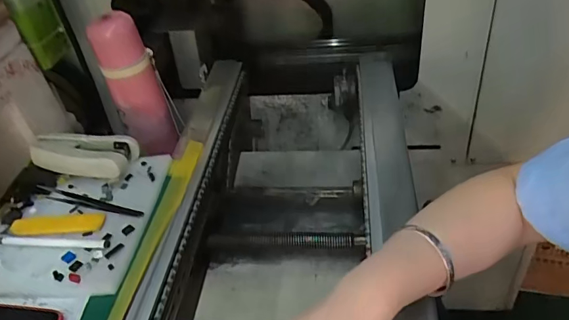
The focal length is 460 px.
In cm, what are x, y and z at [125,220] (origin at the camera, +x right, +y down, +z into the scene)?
(-15.7, 6.0, 45.7)

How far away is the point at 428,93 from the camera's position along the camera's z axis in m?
0.723

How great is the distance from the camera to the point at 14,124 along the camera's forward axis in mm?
561

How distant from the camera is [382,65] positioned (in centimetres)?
67.8

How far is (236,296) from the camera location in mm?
528

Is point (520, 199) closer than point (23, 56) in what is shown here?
Yes

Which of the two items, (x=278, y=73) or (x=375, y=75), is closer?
(x=375, y=75)

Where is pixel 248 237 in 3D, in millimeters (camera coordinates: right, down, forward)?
(-42, 91, 540)

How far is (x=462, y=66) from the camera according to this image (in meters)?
0.713

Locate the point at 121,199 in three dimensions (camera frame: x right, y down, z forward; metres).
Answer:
(-0.174, 0.042, 0.489)

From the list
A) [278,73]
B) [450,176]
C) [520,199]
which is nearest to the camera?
[520,199]

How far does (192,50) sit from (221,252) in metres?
0.442

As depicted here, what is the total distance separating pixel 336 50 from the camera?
3.287 feet

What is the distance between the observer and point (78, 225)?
0.456 m

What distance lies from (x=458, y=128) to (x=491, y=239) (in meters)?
0.458

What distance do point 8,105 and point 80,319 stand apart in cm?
30.2

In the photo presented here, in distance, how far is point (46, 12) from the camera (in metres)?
0.609

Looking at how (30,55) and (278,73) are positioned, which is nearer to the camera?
(30,55)

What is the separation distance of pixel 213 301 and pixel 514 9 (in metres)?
0.594

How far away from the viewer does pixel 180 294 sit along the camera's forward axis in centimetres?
45.5

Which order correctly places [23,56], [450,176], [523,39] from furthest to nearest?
1. [450,176]
2. [523,39]
3. [23,56]

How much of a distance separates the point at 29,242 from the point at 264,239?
24.3 centimetres

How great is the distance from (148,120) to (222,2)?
0.407 meters
